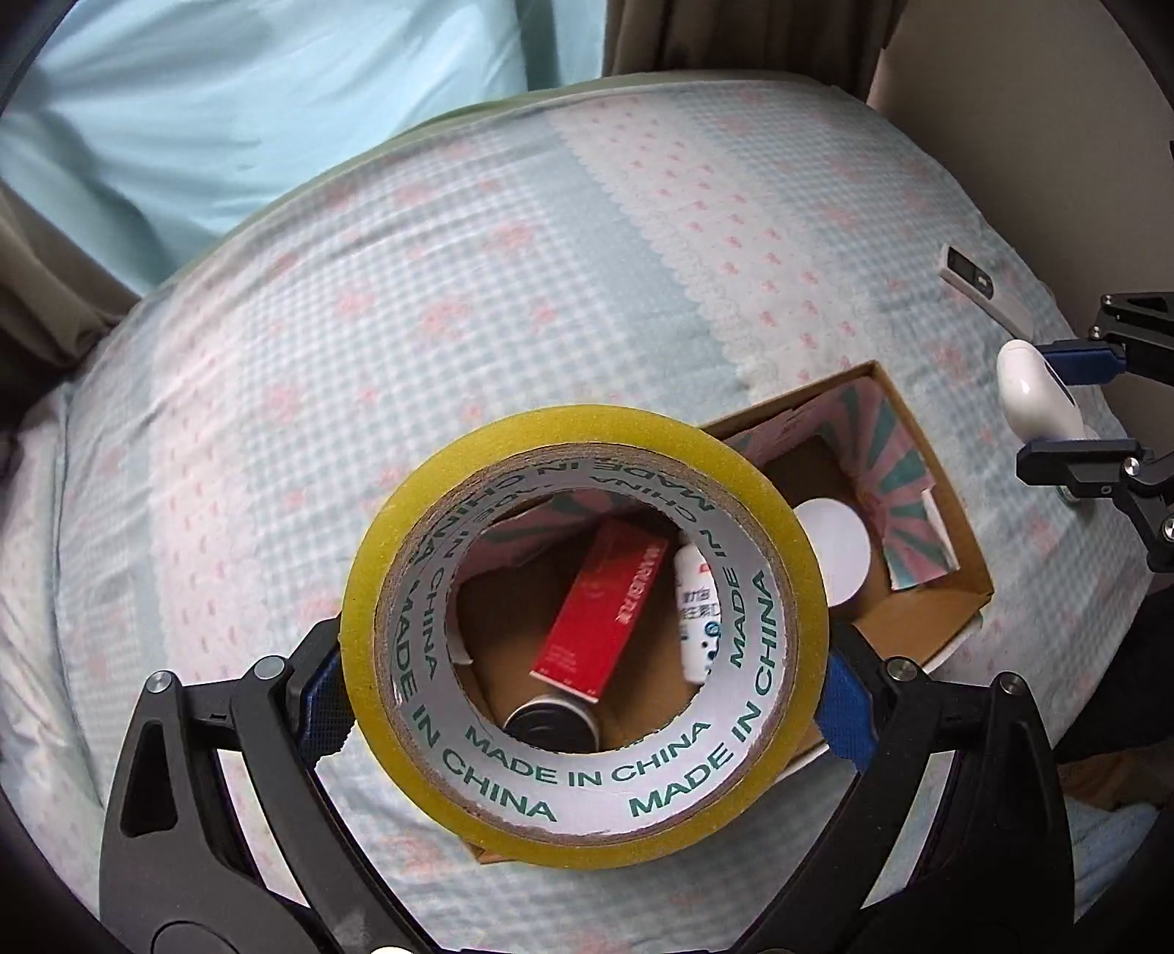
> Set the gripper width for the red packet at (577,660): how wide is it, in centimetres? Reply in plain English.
A gripper closing on the red packet at (577,660) needs an opening of about 4 cm.
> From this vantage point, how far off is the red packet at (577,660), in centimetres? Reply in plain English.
Measured from the camera, the red packet at (577,660) is 24 cm away.
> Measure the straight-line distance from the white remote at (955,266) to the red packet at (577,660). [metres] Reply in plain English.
The vector from the white remote at (955,266) to the red packet at (577,660) has a length of 0.59 m.
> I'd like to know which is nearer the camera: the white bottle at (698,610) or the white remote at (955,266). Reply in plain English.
Comparing how far the white bottle at (698,610) and the white remote at (955,266) are from the camera, the nearer is the white bottle.
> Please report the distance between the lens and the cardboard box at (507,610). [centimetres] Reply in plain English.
Looking through the camera, the cardboard box at (507,610) is about 29 cm away.
